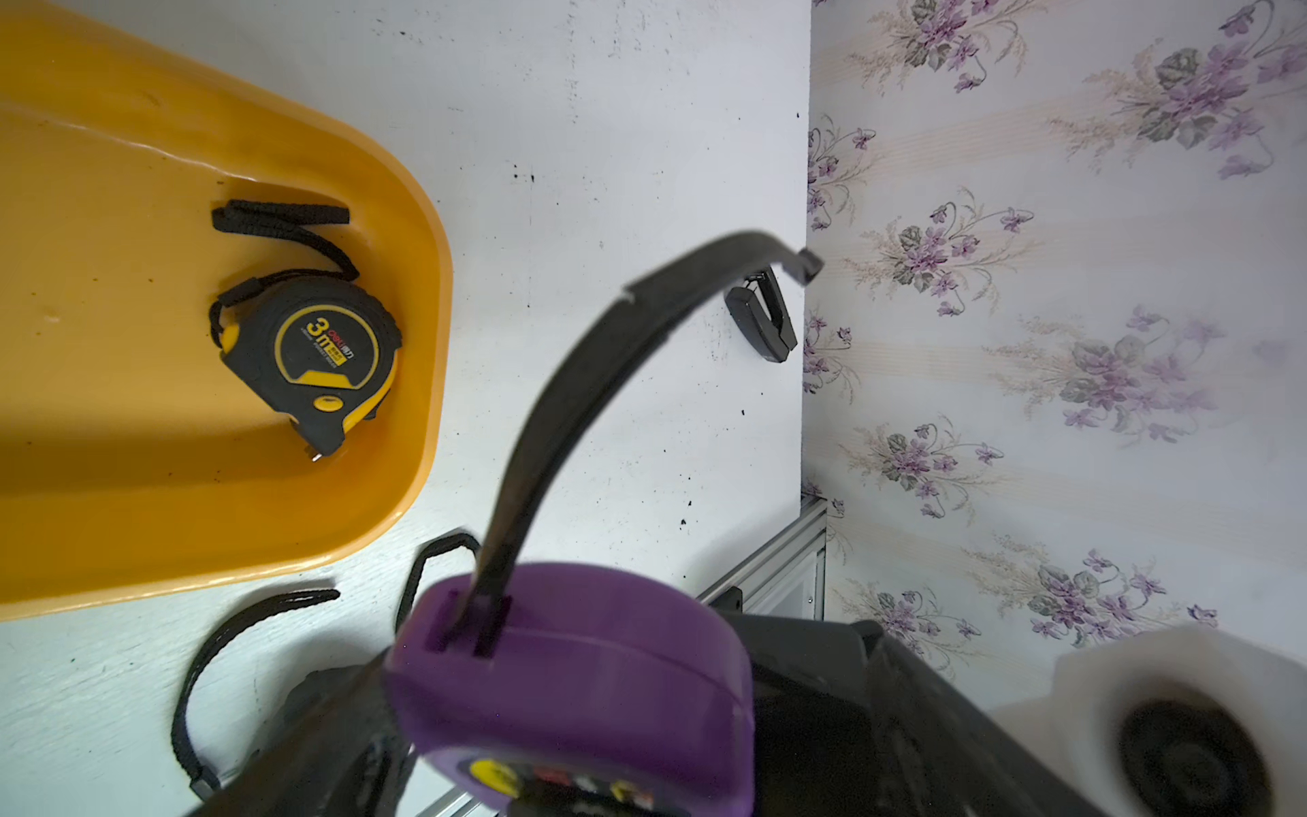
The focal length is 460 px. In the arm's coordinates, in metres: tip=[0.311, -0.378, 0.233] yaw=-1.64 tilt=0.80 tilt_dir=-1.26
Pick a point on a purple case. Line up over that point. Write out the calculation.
Purple case: pixel (579, 679)
Going straight down, the gripper lands at: (395, 465)
Gap right in the image ~ -0.019 m (measured in the arm's xy plane; from this camera angle, the point appears right of the landing spot)
Gap up in the image ~ 0.010 m (measured in the arm's xy plane; from this camera angle, the point appears below the landing spot)
Image right, in the arm's axes = (cos(yaw), sin(yaw)) = (cos(-1.64), sin(-1.64)) = (-0.069, -0.998)
Image up, in the arm's axes = (-sin(yaw), cos(yaw)) = (0.998, -0.069)
Move = gap right * image right + gap up * image up = -0.019 * (-0.069, -0.998) + 0.010 * (0.998, -0.069) = (0.011, 0.018) m
Target = tip + move = (0.311, -0.378) + (0.011, 0.018) = (0.322, -0.360) m
Length of the move = sqrt(0.011**2 + 0.018**2) = 0.021 m
Already lined up (within 0.02 m)? 0.021 >= 0.02, so no
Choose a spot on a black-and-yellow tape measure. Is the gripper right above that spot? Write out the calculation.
Black-and-yellow tape measure: pixel (312, 355)
Going straight down, the gripper lands at: (395, 465)
Gap right in the image ~ -0.023 m
Gap up in the image ~ 0.048 m
Image right, in the arm's axes = (cos(yaw), sin(yaw)) = (cos(-1.64), sin(-1.64)) = (-0.069, -0.998)
Image up, in the arm's axes = (-sin(yaw), cos(yaw)) = (0.998, -0.069)
Move = gap right * image right + gap up * image up = -0.023 * (-0.069, -0.998) + 0.048 * (0.998, -0.069) = (0.049, 0.020) m
Target = tip + move = (0.311, -0.378) + (0.049, 0.020) = (0.360, -0.358) m
Length of the move = sqrt(0.049**2 + 0.020**2) = 0.053 m
Lined up (within 0.02 m)? 0.053 >= 0.02, so no
